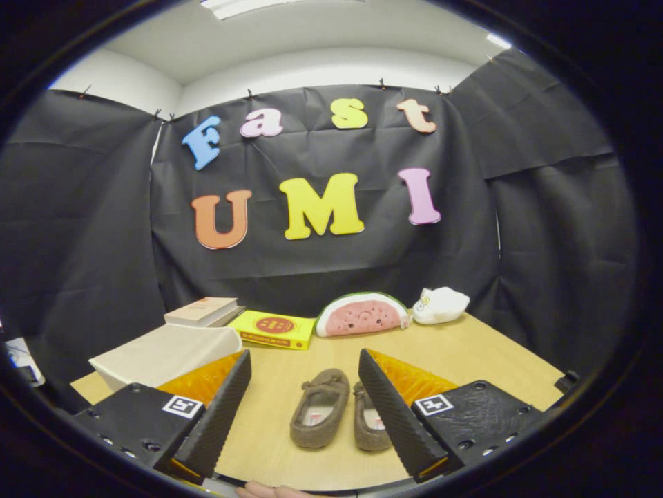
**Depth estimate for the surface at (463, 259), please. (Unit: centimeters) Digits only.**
96.2

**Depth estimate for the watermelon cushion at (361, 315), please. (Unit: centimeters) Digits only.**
65.7

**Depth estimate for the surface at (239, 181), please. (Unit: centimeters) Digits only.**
103.0

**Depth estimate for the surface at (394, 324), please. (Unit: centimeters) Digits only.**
66.1

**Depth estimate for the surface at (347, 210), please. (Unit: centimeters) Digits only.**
100.1

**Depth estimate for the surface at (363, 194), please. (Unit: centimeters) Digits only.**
100.2

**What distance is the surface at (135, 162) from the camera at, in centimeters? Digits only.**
84.4

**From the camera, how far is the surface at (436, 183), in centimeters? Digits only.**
97.6

